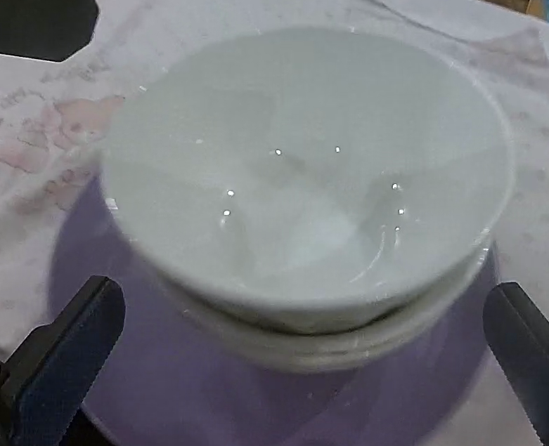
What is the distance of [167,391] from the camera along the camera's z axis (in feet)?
0.567

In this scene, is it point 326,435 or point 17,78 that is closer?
point 326,435

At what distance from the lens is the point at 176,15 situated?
0.381 metres

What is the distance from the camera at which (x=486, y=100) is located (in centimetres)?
11.9

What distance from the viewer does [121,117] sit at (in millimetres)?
125

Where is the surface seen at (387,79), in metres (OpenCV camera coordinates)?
(0.041, -0.052, 0.147)

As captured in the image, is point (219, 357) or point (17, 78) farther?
point (17, 78)

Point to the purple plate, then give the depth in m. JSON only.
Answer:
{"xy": [275, 419], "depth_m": 0.169}

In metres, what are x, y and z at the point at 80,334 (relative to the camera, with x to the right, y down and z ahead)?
(-0.043, 0.026, 0.089)

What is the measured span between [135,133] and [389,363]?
0.454 ft

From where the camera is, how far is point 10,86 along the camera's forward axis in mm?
341

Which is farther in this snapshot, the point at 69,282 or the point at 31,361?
the point at 69,282

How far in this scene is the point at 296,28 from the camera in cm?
15.1

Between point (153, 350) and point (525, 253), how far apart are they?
19.8 centimetres

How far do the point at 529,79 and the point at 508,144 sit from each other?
24.2cm

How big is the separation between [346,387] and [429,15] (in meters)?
0.323

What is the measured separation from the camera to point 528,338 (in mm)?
81

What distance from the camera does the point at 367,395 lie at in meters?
0.172
